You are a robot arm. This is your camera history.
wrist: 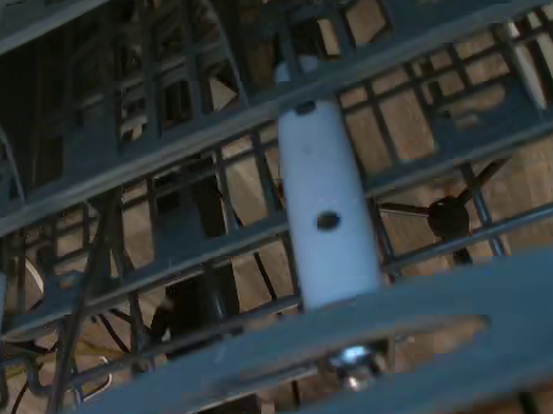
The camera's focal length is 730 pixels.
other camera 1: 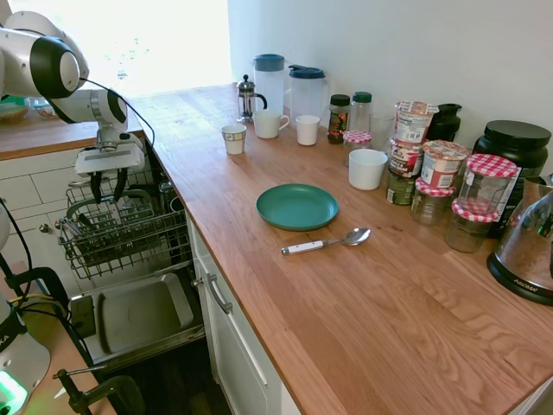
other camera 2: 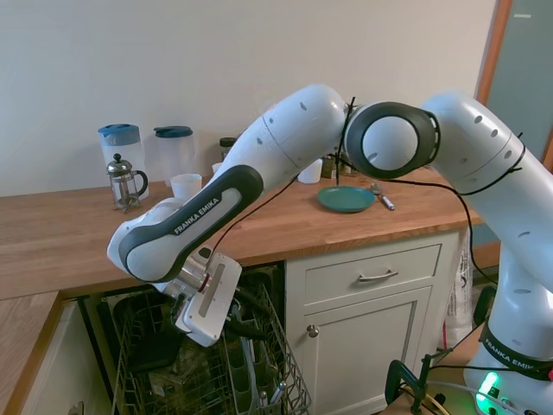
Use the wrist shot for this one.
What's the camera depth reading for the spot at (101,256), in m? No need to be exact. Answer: 0.21
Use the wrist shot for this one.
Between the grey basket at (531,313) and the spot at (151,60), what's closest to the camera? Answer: grey basket at (531,313)
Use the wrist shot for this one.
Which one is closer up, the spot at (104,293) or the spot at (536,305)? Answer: spot at (536,305)
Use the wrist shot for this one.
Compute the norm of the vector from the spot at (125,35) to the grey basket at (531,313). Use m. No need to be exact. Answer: 0.14
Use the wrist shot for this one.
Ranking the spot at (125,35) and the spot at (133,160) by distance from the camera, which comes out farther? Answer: spot at (125,35)
